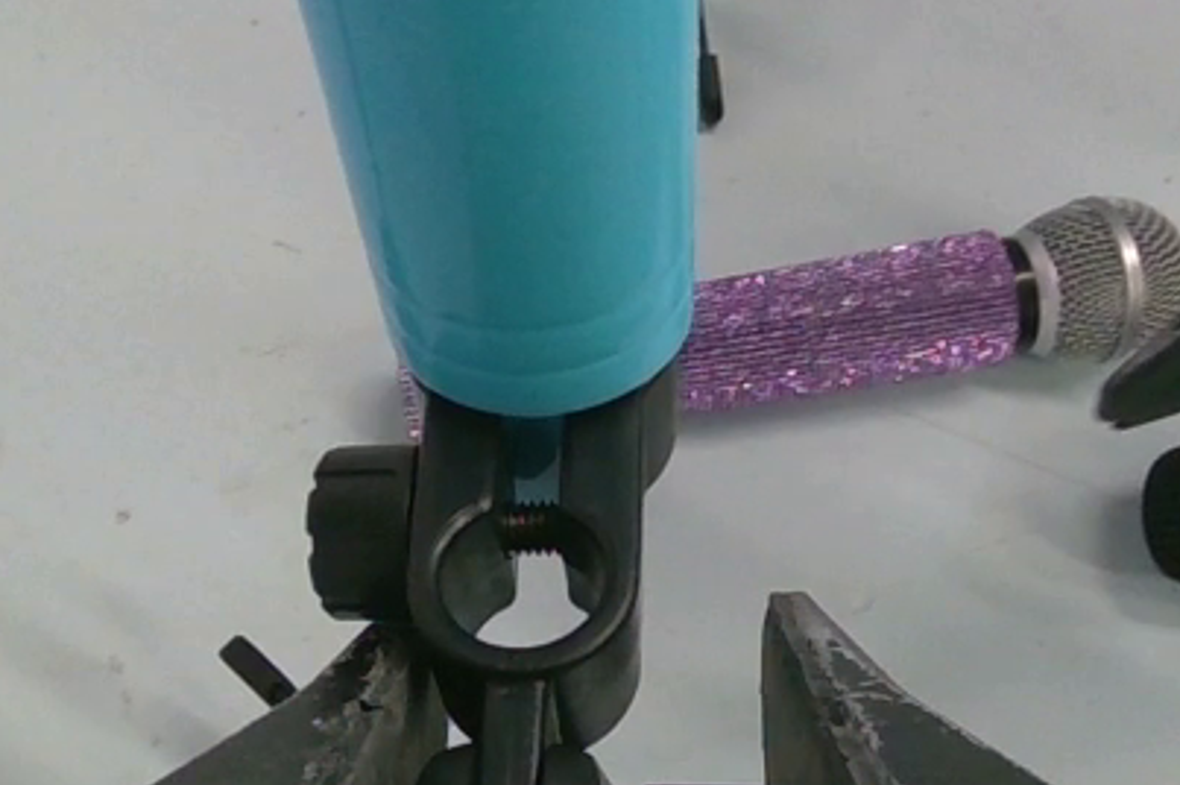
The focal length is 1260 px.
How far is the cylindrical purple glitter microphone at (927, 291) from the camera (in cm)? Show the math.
Actual span ≈ 3.9 cm
Opposite edges: (918, 244), (944, 373)
Span in the image = √((944 − 918)² + (373 − 244)²) = 132 px
Distance = focal length × actual span / span in the image = 1260 × 3.9 / 132 = 37.2 cm
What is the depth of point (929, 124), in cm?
44.2
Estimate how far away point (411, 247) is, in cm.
11.0
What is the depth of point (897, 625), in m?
0.369
